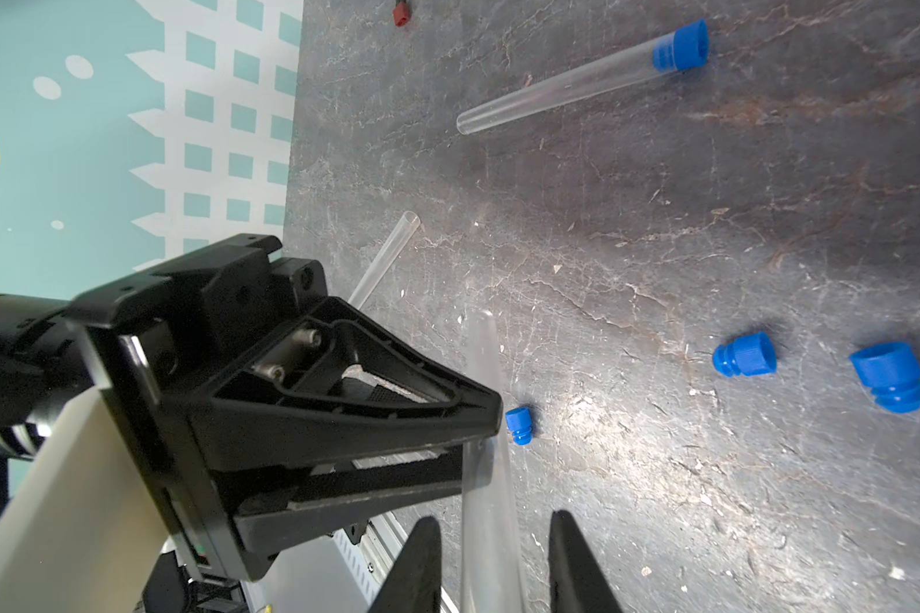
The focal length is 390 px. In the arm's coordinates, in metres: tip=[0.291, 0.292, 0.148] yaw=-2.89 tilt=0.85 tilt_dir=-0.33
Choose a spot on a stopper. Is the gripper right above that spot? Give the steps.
Stopper: pixel (680, 46)
Going straight down, the gripper lands at: (680, 427)
Error right in the picture ≈ 0.002 m
Error up in the picture ≈ 0.164 m
Picture right, in the arm's axes = (cos(yaw), sin(yaw)) = (cos(-2.89), sin(-2.89)) = (-0.969, -0.249)
Picture up, in the arm's axes = (-sin(yaw), cos(yaw)) = (0.249, -0.969)
Move = error right × picture right + error up × picture up = 0.002 × (-0.969, -0.249) + 0.164 × (0.249, -0.969) = (0.039, -0.159) m
Target = tip + move = (0.291, 0.292) + (0.039, -0.159) = (0.330, 0.133) m
Distance to move = √(0.039² + (-0.159)²) = 0.164 m
Lined up (within 0.02 m)? 0.164 ≥ 0.02, so no
